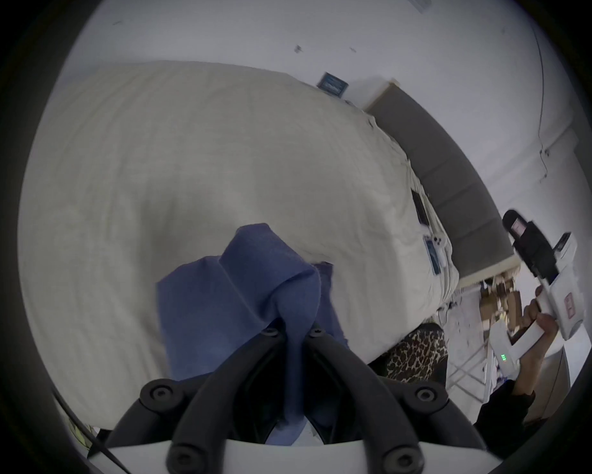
Input: Given pixel (185, 220) and pixel (321, 170), return the one farther from the camera.
(1) pixel (321, 170)
(2) pixel (185, 220)
Output: (1)
Input: Depth-wise, which is further back, pixel (428, 350) or pixel (159, 187)?
(1) pixel (159, 187)
(2) pixel (428, 350)
Output: (2)
Input: Quick one: depth of pixel (417, 103)?
(1) 26.0 inches
(2) 55.8 inches
Output: (1)
Input: Can you tell if pixel (315, 346) is closer to the camera than pixel (385, 105)?
(1) Yes
(2) No
Output: (1)
